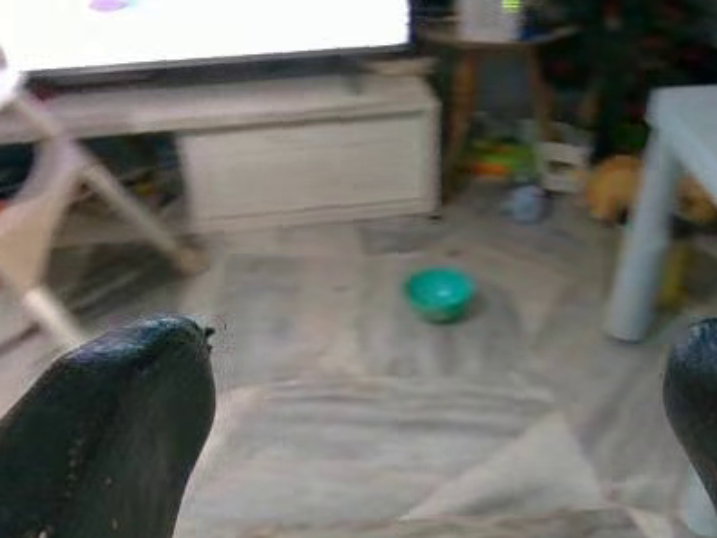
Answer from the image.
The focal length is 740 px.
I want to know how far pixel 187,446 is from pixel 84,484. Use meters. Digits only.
0.026
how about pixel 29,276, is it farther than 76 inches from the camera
No
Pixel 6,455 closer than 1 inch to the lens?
No
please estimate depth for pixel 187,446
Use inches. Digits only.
3.6
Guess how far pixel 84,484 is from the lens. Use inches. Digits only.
2.6
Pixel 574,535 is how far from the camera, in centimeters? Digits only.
96.4
